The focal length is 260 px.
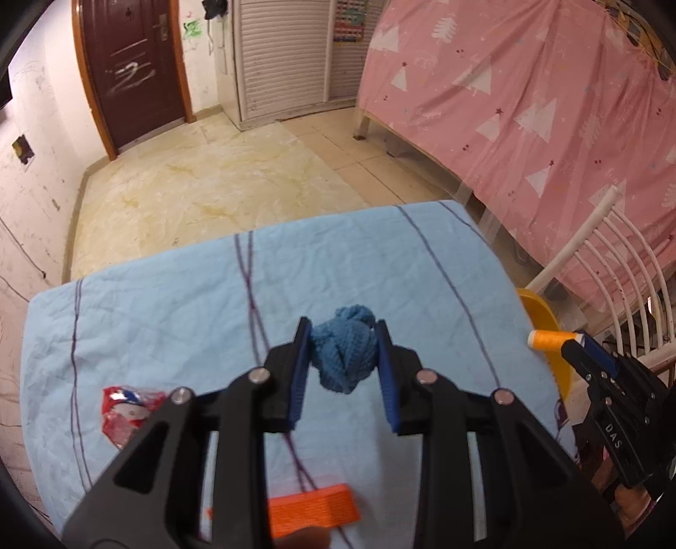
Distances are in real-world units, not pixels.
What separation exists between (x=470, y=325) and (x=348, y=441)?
0.14 metres

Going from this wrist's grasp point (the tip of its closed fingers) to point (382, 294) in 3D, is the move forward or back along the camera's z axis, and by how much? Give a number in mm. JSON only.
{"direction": "forward", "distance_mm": 78}

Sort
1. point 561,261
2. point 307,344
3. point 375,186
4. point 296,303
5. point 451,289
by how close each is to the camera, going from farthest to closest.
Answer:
point 375,186 → point 561,261 → point 451,289 → point 296,303 → point 307,344

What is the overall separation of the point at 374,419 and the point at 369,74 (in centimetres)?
174.9

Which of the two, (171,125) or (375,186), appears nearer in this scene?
(375,186)

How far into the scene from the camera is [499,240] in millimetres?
1267

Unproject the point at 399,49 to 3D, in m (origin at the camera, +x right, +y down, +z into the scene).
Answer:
(0.324, -1.228, 1.064)

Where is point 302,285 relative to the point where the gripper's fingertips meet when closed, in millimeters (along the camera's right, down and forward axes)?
(-31, -20, 75)

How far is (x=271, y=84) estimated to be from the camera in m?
1.53

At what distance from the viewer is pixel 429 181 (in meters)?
1.44

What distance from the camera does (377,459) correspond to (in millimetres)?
137

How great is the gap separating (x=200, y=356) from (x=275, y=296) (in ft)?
0.25

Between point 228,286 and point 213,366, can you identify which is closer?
point 213,366

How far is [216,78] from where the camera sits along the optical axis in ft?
5.38

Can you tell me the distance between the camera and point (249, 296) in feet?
0.64

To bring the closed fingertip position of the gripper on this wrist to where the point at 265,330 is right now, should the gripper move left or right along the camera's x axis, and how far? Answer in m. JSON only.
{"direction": "left", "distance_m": 0.056}

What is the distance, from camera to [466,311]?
0.21 meters

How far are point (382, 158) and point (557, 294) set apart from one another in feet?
4.52

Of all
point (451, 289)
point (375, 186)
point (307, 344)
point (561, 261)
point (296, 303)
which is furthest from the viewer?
point (375, 186)

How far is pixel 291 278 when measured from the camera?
20.8 cm

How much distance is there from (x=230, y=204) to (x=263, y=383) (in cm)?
138.6

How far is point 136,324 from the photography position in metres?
0.17

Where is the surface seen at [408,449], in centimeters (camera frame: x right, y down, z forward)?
(4.6, 12.6, 14.2)

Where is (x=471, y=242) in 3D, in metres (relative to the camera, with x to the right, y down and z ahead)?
(0.137, -0.026, 0.251)

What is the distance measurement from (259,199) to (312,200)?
287 millimetres

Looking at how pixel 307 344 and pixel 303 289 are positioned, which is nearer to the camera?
pixel 307 344

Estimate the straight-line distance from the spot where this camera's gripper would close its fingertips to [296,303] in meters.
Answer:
0.07
